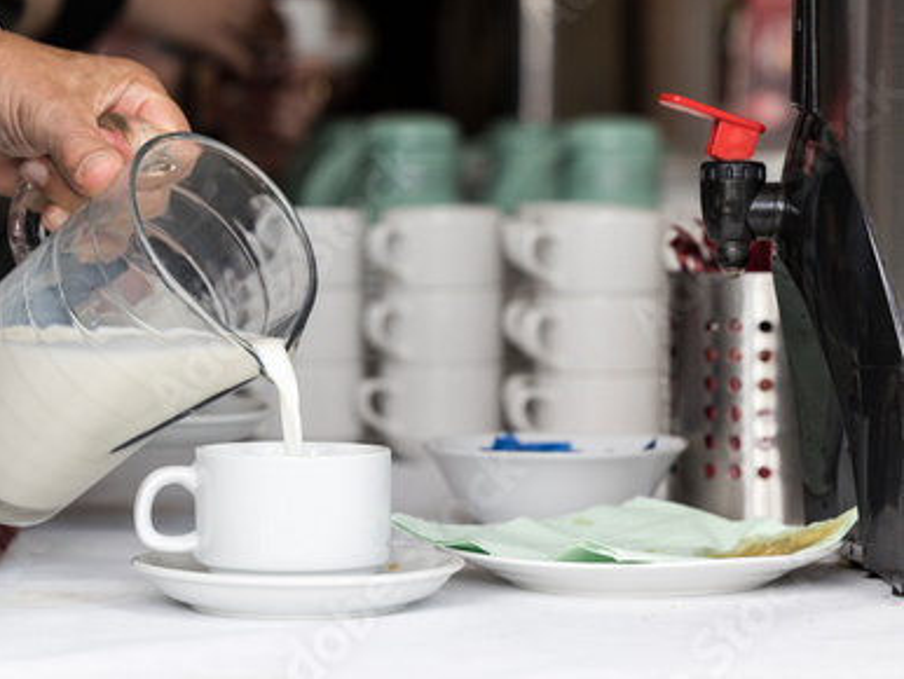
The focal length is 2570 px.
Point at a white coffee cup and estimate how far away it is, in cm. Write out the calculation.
Position in the image: (279, 506)
Opposite edges: (134, 511), (389, 506)
Size in pixels = sqrt((389 - 134)^2 + (511 - 506)^2) = 255 px
Real size: about 11.2 cm
Depth = focal length * real size / size in pixels = 2570 * 11.2 / 255 = 112.9 cm
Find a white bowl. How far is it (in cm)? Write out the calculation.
Position in the image: (551, 474)
Opposite edges: (446, 478), (670, 464)
Size in pixels = sqrt((670 - 446)^2 + (478 - 464)^2) = 224 px
Real size: about 11.7 cm
Depth = focal length * real size / size in pixels = 2570 * 11.7 / 224 = 134.2 cm
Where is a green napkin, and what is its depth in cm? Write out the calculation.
Position in the image: (631, 535)
Opposite edges: (396, 525), (851, 525)
Size in pixels = 851 - 396 = 455 px
Real size: about 21.7 cm
Depth = focal length * real size / size in pixels = 2570 * 21.7 / 455 = 122.6 cm
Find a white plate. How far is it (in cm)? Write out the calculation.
Position in the image: (642, 574)
Opposite edges: (446, 551), (834, 551)
Size in pixels = 834 - 446 = 388 px
Real size: about 17.6 cm
Depth = focal length * real size / size in pixels = 2570 * 17.6 / 388 = 116.6 cm
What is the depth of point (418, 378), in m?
1.72
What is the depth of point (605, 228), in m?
1.65
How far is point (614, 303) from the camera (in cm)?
163.8
